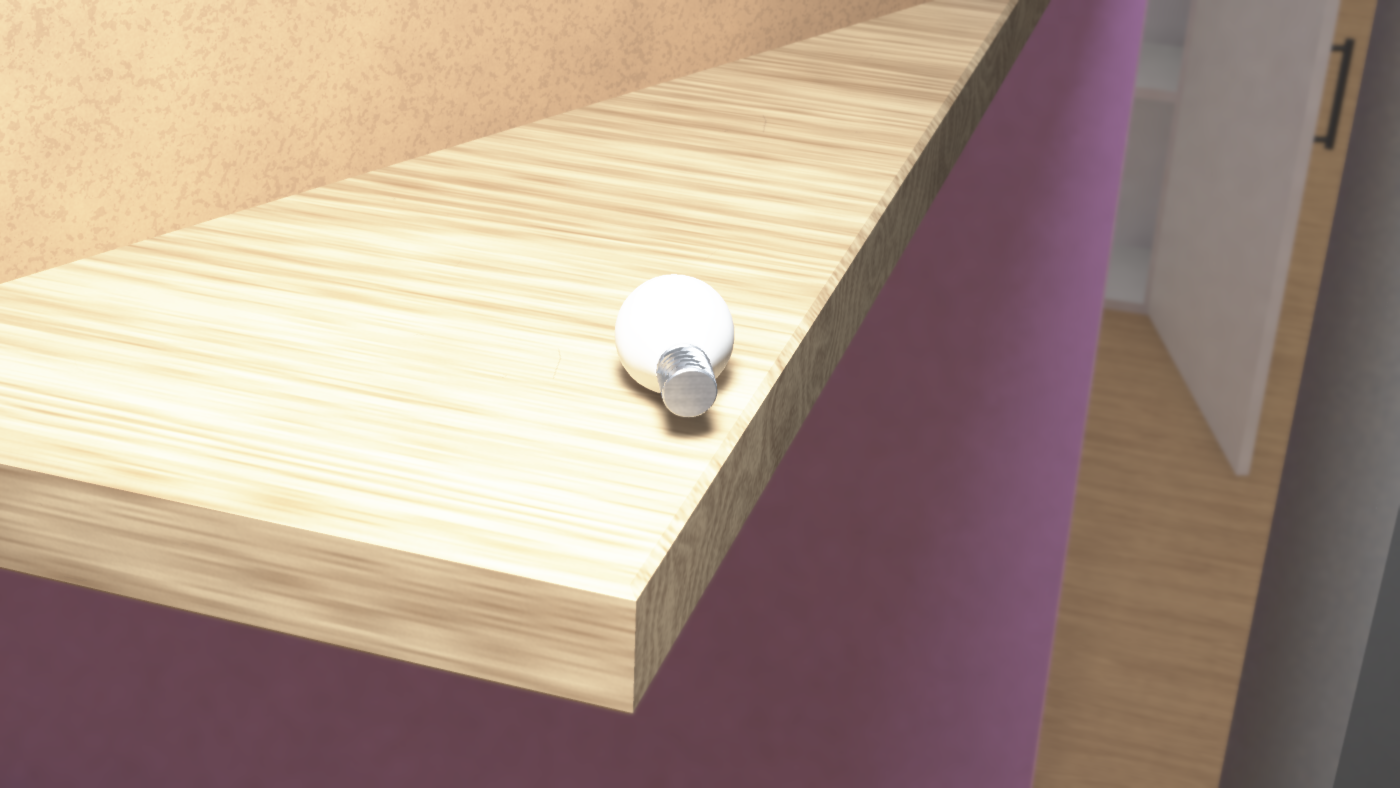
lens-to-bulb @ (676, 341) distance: 42.6cm
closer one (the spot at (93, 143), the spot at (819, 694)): the spot at (93, 143)
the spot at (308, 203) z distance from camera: 53.2cm
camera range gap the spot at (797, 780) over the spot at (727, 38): 83.9cm
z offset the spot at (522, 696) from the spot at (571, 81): 93.0cm
